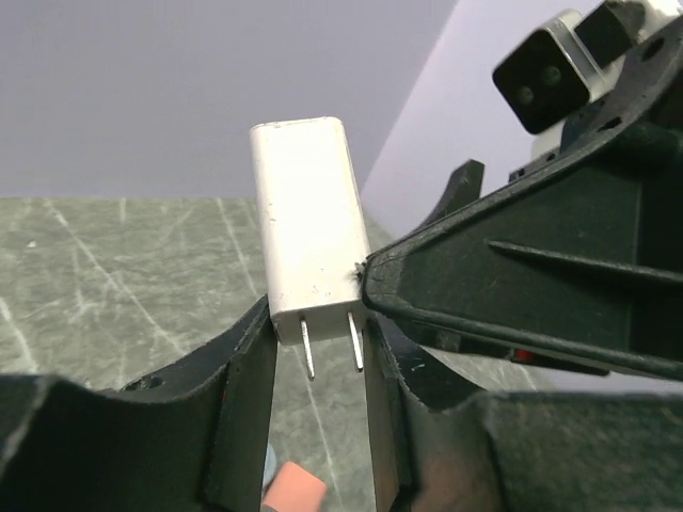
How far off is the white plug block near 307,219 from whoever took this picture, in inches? 5 in from the camera.
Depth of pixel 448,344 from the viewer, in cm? Somewhere near 20 cm.
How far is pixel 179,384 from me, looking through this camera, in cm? Roughly 7 cm from the viewpoint.
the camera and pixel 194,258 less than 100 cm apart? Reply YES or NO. YES
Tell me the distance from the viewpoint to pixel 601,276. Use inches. That's 4 in.
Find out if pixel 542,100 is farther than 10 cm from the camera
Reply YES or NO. YES
